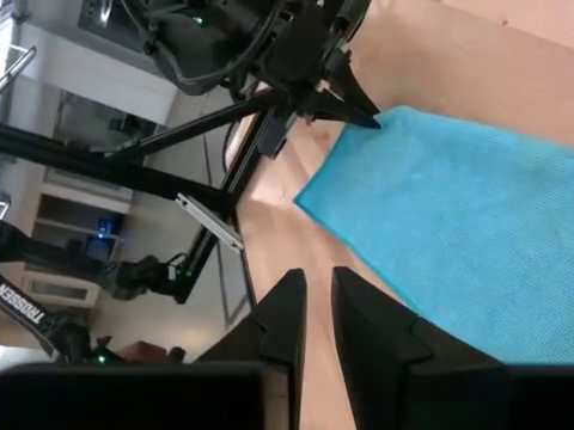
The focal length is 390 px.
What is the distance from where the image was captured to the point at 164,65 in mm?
341

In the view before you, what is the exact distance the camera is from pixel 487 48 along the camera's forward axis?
0.314 metres

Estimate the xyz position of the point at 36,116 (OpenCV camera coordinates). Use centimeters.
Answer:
(-321.8, -126.5, 488.9)

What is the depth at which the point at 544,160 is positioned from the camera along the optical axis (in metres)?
0.249

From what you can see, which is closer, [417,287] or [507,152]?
[507,152]

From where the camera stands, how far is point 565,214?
0.761ft

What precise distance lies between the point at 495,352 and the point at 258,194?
453 mm

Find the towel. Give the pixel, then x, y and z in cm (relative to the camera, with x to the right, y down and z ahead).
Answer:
(493, 250), at (14.0, 2.4, 26.5)

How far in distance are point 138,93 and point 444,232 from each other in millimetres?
5509

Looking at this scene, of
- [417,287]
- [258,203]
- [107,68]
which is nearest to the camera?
[417,287]

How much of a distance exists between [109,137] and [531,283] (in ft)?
18.844

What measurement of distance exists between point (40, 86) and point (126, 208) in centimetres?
184.2

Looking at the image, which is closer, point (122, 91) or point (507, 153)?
point (507, 153)

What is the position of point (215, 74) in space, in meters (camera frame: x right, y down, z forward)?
(-0.062, -0.121, 0.335)

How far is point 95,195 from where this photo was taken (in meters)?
5.182

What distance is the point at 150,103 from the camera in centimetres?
520.6

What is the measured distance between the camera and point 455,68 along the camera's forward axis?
13.31 inches

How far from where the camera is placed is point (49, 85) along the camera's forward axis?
481.1 cm
